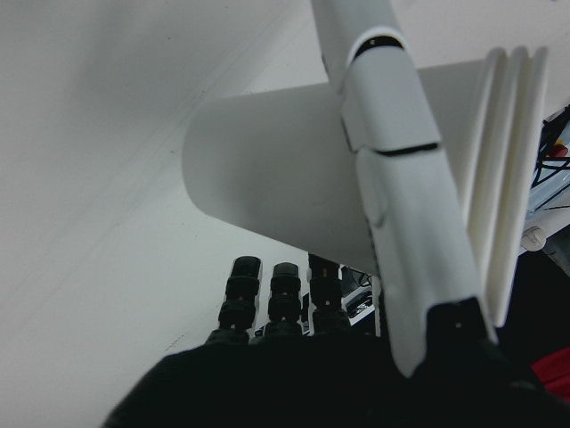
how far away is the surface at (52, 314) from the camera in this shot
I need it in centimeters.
53 cm.
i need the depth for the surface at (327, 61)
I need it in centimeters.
10 cm.
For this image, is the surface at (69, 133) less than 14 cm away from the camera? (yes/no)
No.
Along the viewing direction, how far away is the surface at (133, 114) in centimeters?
35 cm.
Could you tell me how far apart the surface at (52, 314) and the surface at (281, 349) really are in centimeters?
53 cm.
